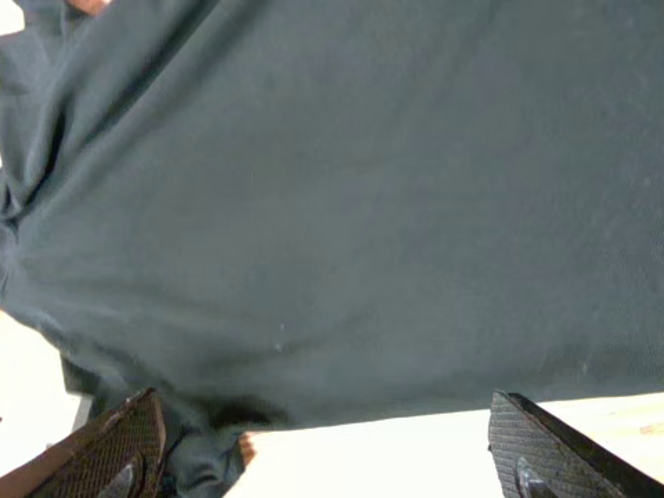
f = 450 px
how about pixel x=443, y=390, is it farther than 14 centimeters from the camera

Yes

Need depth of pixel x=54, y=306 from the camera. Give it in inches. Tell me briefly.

In this image, the depth of pixel x=54, y=306 is roughly 17.5 inches.

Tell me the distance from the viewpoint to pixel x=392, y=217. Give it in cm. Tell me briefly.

Seen from the camera, pixel x=392, y=217 lies at a depth of 27.8 centimeters.

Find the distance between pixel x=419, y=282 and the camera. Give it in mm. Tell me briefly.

The depth of pixel x=419, y=282 is 275 millimeters.

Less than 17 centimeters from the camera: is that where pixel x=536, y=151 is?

No

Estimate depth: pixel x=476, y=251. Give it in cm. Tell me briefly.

Relative to the camera, pixel x=476, y=251 sits at a depth of 25.8 centimeters.

